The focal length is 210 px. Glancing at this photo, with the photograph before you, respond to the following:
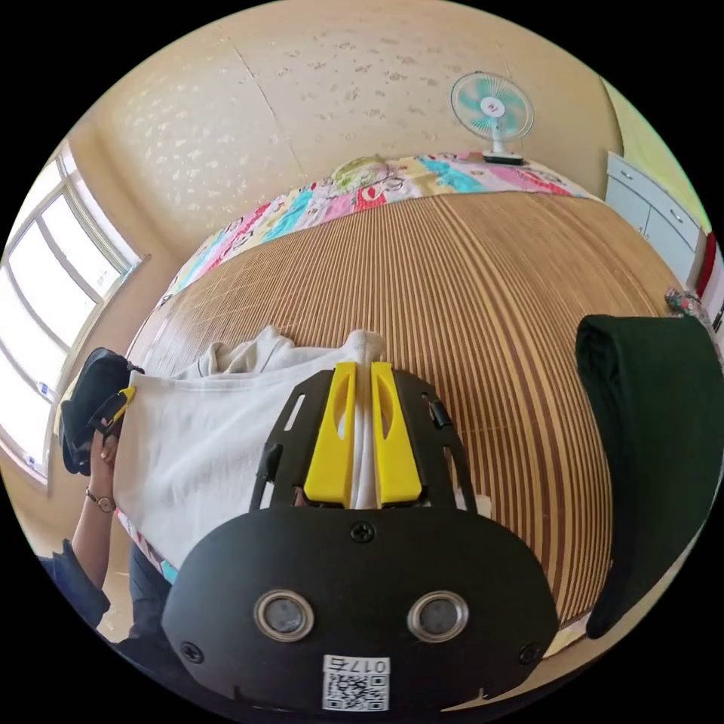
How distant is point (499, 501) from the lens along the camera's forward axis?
13.8cm

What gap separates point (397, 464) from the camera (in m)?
0.067

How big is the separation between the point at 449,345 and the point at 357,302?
152mm

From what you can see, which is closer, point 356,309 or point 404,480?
point 404,480

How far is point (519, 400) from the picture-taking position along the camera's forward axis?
0.175 m

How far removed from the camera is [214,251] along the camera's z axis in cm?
87.5

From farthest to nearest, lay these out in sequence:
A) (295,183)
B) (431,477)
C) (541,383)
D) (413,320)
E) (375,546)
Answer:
1. (295,183)
2. (413,320)
3. (541,383)
4. (431,477)
5. (375,546)

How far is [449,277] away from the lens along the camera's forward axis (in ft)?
0.918

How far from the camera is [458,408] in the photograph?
0.630 feet

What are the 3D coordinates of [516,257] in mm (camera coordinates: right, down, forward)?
(254, -183, 263)

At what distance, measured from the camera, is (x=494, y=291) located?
24.5cm

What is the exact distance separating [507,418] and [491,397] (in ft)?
0.090

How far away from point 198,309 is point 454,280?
67.3 centimetres

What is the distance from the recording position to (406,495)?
5.9cm

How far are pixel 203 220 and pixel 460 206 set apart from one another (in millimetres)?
1743

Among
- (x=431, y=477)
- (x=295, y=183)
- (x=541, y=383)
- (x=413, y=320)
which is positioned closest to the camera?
(x=431, y=477)

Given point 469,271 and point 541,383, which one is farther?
point 469,271

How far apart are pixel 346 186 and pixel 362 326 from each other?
0.832 metres

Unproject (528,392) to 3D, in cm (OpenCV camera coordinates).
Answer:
(16.9, 2.4, 17.5)

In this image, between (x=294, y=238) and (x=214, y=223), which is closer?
(x=294, y=238)

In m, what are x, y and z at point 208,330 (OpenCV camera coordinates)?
(-0.363, -0.091, 0.418)

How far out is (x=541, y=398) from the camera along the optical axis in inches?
6.59

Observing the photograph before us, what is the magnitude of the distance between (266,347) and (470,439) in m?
0.284
